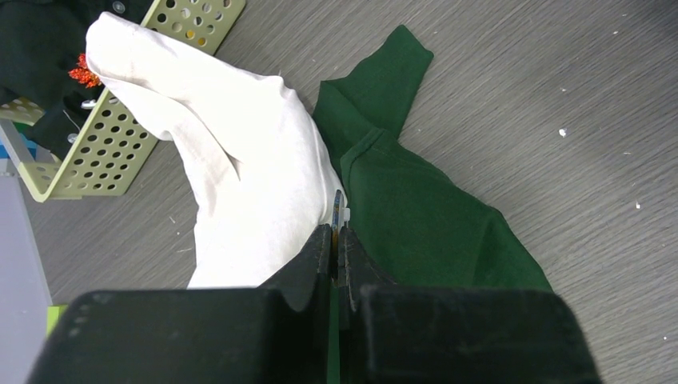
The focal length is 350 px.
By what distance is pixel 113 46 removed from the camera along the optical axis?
0.273 metres

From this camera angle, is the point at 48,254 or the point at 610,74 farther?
the point at 48,254

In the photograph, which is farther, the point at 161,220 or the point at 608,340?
the point at 161,220

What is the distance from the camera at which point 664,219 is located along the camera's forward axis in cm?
20.4

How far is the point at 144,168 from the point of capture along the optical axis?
1.306ft

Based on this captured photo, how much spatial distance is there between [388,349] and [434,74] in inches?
10.57

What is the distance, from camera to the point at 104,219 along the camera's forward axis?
1.383ft

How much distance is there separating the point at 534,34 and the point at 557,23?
1.5 centimetres

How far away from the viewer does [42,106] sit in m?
0.366

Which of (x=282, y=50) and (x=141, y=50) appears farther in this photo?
(x=282, y=50)

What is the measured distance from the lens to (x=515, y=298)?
1.33 inches

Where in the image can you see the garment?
(241, 176)

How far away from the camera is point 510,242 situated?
0.210m

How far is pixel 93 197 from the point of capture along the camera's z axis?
0.434 meters

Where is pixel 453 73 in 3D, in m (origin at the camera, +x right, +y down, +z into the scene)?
(0.087, -0.091, 0.261)

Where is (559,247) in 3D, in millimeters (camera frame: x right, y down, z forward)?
(145, 36, 225)

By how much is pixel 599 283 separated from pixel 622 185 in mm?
63

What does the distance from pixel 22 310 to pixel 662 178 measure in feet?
2.306
